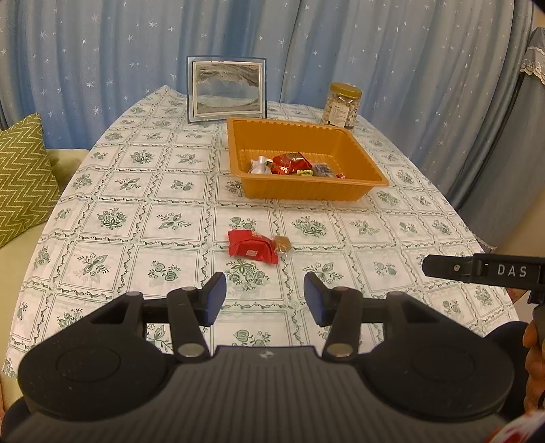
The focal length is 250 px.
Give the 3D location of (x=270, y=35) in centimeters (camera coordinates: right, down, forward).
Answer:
(1.5, -58.2, 67.2)

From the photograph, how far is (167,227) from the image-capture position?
1.097 ft

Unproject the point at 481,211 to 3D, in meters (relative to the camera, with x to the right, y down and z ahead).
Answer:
(1.182, -0.021, 1.013)

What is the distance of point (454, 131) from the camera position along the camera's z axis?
40.81 inches

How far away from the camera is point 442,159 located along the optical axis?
3.806 feet

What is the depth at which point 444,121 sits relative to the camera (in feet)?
3.36

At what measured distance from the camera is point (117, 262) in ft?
0.91

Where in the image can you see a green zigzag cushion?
(24,177)

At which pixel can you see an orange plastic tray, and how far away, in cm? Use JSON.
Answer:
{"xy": [354, 147], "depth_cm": 49.0}

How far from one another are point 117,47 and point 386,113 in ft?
3.69

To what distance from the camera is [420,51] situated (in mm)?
759

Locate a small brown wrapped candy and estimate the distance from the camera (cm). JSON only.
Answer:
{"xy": [282, 244], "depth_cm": 32.8}

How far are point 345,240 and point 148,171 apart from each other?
0.36m

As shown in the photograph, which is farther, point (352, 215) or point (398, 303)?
point (352, 215)

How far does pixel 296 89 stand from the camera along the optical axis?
33.28 inches

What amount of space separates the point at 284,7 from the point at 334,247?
74.0 cm

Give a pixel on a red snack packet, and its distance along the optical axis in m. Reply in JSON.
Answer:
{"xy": [252, 247], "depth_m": 0.309}

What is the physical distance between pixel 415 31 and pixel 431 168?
0.79 meters

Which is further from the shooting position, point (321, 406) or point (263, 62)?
point (263, 62)

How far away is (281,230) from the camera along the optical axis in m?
0.37

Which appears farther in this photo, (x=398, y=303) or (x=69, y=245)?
(x=69, y=245)
